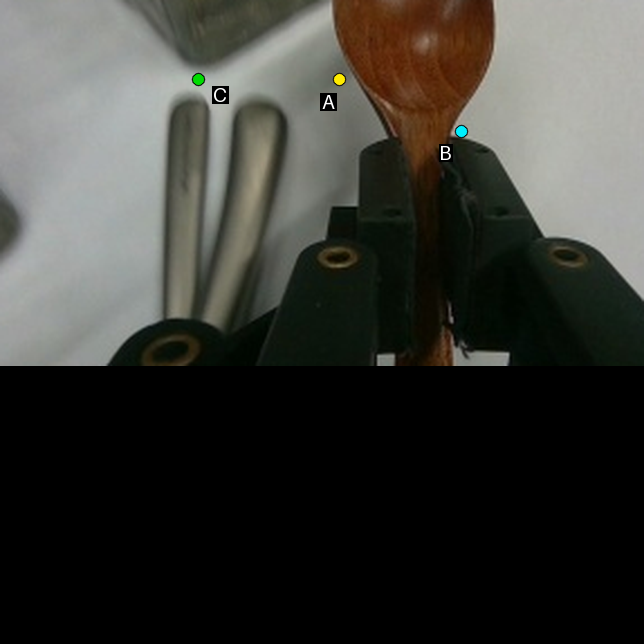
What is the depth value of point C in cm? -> 17.9
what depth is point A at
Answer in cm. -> 17.9
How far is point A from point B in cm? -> 4.8
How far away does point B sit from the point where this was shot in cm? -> 16.8
